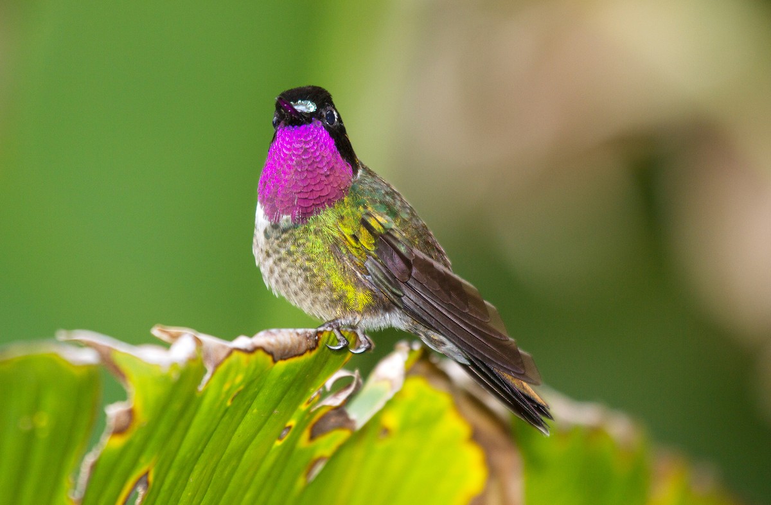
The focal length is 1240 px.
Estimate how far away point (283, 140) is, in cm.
25.2
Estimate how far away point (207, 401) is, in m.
0.20
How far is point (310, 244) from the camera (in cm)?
26.8
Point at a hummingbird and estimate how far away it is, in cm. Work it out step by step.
Position in the image: (372, 255)
Edges: (270, 144), (545, 431)
Size in the image = √((545 - 270)² + (431 - 144)²) = 397 px
True size ≈ 8.4 cm
Distance from the camera = focal length × true size / size in the image = 1240 × 8.4 / 397 = 26.2 cm
